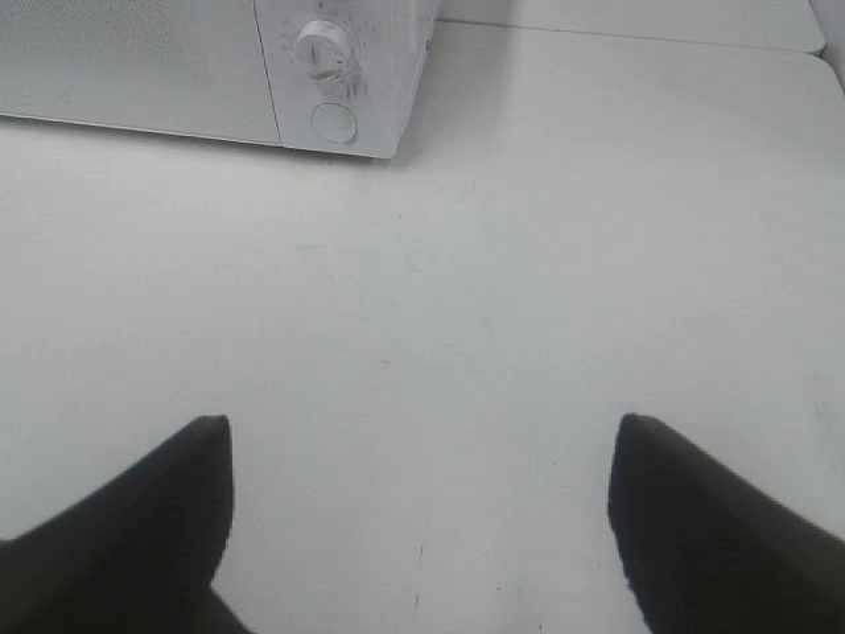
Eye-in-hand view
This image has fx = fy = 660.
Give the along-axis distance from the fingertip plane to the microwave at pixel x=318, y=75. 0.374 m.
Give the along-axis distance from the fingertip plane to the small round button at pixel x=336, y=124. 0.415 m.
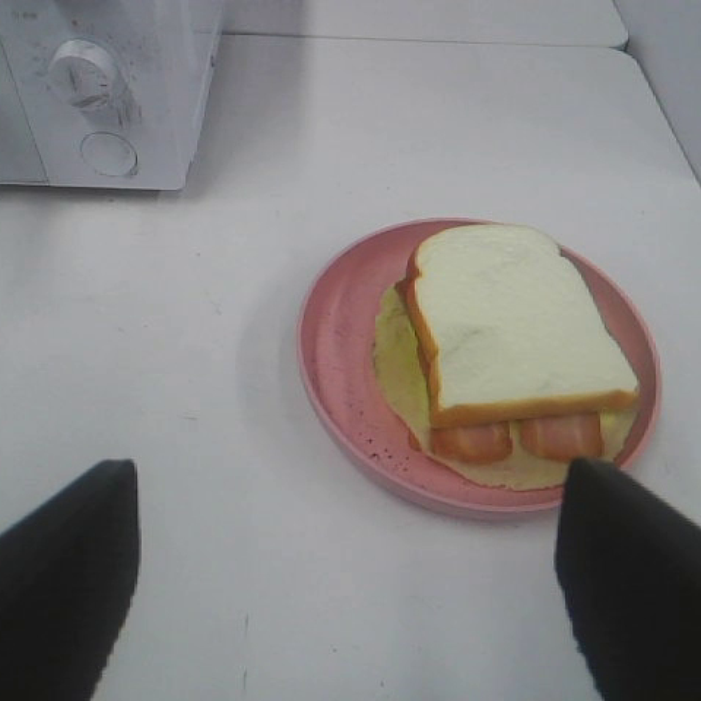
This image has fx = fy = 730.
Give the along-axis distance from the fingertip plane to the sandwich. 0.243 m.
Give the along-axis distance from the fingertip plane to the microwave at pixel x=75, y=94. 0.358 m.
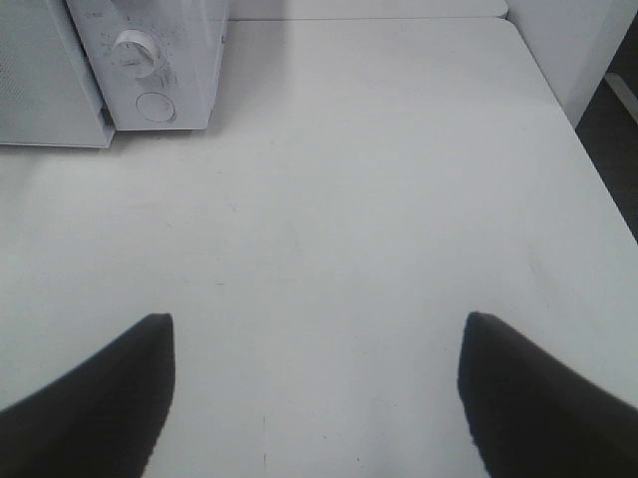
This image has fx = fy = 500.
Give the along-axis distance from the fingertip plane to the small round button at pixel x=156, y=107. 0.398 m.
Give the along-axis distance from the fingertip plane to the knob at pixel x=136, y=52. 0.348 m.
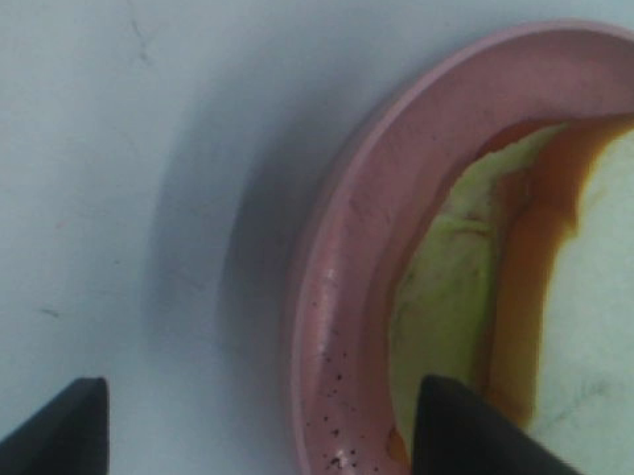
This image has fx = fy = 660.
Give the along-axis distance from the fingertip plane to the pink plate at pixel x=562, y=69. 0.125 m.
